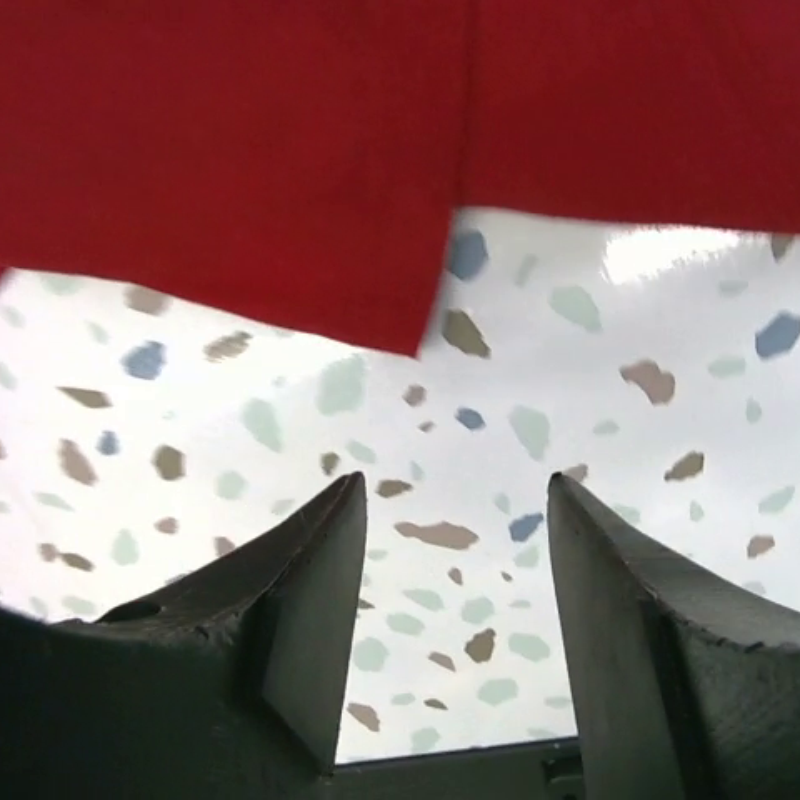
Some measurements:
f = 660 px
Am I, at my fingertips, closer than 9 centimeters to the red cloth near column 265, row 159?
no

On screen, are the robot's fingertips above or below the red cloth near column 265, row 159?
below

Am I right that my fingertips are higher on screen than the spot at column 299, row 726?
yes

